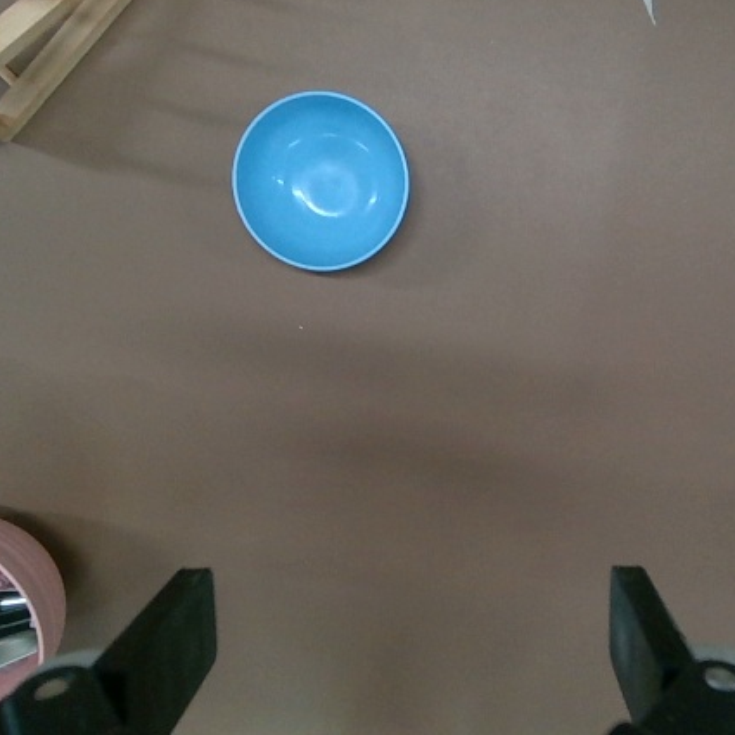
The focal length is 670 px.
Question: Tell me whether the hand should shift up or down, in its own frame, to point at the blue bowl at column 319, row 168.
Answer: up

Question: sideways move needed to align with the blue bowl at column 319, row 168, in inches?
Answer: left: 4.1 in

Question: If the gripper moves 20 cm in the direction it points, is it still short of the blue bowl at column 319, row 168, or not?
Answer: yes

